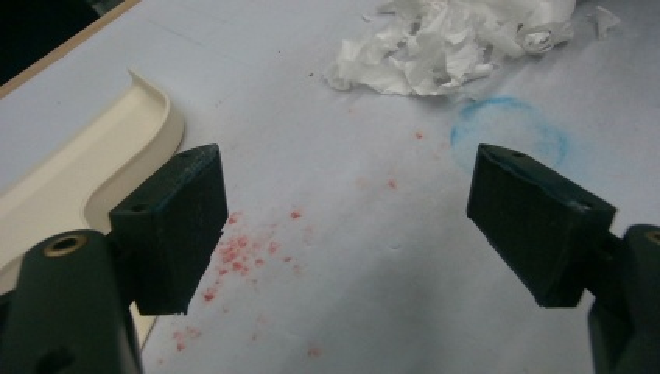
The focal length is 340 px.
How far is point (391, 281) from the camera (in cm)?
12.8
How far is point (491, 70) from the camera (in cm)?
16.7
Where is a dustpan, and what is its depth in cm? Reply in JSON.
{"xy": [86, 172], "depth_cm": 21.5}
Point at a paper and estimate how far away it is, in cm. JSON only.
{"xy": [442, 38], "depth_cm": 16.4}
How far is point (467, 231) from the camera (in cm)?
13.0
